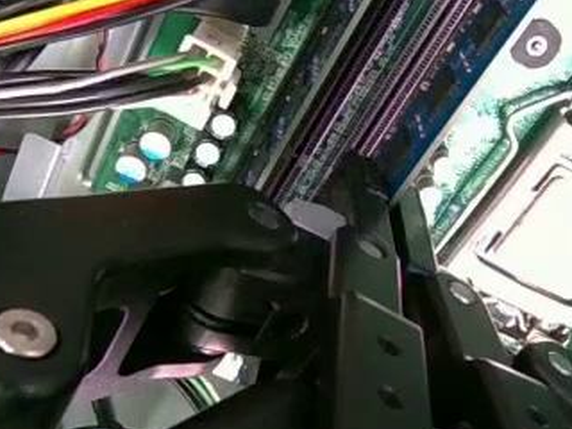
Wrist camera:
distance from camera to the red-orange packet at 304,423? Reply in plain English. I can't answer that: there isn't a red-orange packet in the photo.
